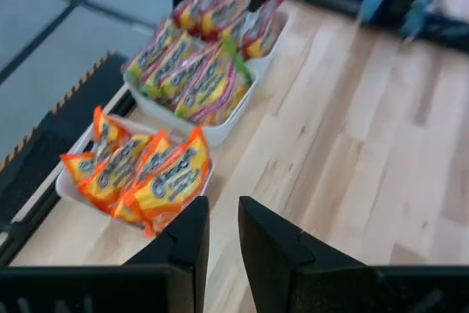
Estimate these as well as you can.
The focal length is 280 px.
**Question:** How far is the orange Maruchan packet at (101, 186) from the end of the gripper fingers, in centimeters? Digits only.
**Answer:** 30.8

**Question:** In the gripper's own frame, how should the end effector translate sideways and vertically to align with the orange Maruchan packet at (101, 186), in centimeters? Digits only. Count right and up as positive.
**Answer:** (-14.0, -11.0)

